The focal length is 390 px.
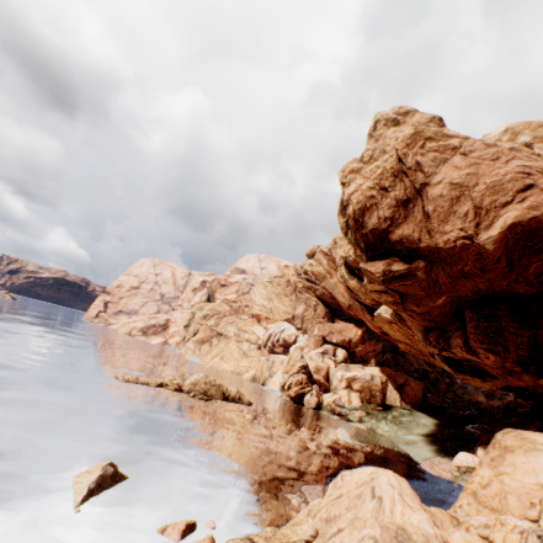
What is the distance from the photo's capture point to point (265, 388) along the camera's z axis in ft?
233

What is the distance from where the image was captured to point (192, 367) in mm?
73795

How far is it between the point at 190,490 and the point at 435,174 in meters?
33.0

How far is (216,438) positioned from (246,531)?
45.6 ft

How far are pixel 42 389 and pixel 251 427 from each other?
18.7 metres

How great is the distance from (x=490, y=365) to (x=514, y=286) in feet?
29.2

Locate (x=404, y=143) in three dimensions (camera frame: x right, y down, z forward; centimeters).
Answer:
(1257, -1180, 3946)

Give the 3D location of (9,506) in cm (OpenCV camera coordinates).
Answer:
(-978, 879, 1347)

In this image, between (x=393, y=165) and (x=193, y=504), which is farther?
(x=393, y=165)

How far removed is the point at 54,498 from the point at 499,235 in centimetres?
3494

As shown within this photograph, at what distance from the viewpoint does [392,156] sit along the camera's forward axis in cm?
4289

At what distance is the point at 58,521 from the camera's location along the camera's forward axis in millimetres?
13416

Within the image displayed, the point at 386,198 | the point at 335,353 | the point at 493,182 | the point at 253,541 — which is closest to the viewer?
the point at 253,541

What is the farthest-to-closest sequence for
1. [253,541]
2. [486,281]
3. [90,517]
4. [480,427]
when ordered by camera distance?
[480,427] > [486,281] > [90,517] > [253,541]

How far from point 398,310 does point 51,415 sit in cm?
3783

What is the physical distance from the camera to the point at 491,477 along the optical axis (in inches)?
417

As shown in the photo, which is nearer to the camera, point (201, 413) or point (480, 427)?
point (201, 413)

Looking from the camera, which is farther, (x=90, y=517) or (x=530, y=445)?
(x=90, y=517)

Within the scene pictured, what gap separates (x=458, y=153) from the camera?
124 feet

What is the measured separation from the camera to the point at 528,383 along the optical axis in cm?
4038

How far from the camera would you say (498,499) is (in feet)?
32.8

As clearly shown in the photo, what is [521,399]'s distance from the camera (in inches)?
2613

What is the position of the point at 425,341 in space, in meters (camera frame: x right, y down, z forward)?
(17.83, 8.40, 45.56)
